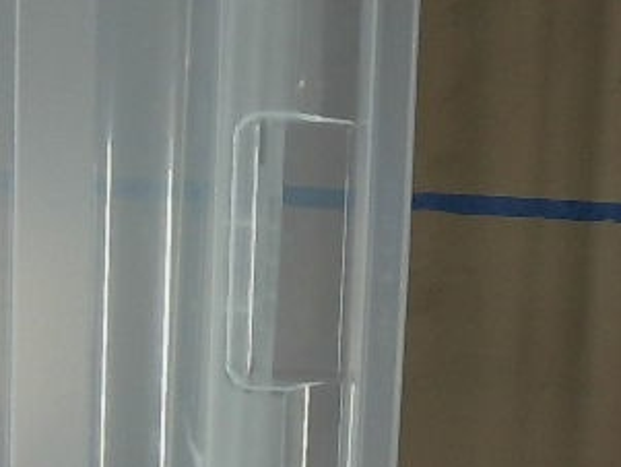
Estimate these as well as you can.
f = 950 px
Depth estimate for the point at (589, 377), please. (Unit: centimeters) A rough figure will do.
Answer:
49 cm
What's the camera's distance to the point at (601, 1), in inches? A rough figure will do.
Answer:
18 in
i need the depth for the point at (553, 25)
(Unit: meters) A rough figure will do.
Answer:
0.46 m
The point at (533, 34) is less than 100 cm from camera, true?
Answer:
Yes
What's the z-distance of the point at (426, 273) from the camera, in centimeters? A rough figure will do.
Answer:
48 cm
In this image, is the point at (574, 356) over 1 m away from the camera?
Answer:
No
